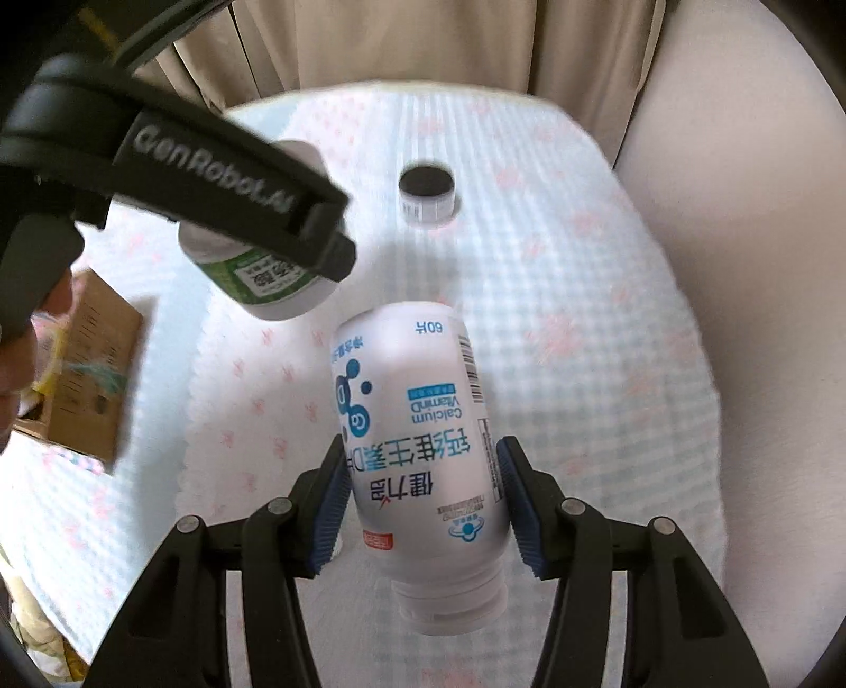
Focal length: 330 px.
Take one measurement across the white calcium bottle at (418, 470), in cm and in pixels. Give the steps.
Real size ≈ 4.5 cm
Edge pixels: (352, 485), (494, 454)
Size in the image = √((494 − 352)² + (485 − 454)²) = 145 px
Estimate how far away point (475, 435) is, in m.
0.094
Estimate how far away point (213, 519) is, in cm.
19.0
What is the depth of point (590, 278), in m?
0.273
